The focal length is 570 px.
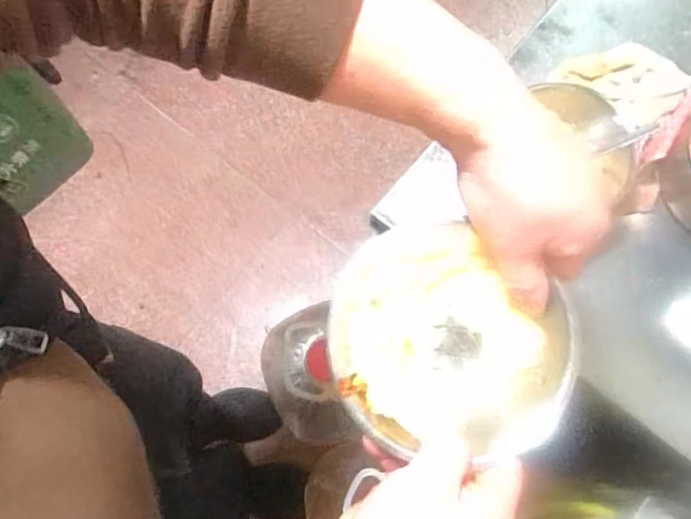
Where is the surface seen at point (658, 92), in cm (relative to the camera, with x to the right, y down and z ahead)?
(33.6, -17.9, 61.1)

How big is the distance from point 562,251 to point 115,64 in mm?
1502

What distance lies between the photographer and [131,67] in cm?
152.1

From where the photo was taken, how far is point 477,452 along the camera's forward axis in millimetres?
348

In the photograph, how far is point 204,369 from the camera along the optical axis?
53.69 inches

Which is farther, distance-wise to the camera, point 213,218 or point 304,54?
point 213,218

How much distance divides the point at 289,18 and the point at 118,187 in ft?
4.555

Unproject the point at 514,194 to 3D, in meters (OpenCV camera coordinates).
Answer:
(0.089, -0.034, 0.300)

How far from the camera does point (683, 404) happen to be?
0.619 meters

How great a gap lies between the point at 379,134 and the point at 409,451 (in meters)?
1.297

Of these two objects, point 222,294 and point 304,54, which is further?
point 222,294

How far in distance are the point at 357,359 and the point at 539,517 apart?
542mm

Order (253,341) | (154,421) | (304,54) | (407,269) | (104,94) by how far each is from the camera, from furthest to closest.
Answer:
(104,94) > (253,341) > (154,421) > (407,269) > (304,54)

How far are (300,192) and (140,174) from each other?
0.424 metres

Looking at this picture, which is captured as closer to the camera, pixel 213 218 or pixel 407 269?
pixel 407 269

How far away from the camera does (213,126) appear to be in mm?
1497

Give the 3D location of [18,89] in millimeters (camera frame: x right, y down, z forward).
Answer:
(-749, -389, 1303)

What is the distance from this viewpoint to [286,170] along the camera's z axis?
1.512 meters

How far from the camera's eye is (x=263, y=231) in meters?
1.476

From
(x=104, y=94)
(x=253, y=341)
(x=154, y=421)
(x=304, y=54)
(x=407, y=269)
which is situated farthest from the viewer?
(x=104, y=94)

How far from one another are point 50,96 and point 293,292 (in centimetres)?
73.6

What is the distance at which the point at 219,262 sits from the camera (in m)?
1.456

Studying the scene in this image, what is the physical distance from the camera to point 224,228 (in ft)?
4.831
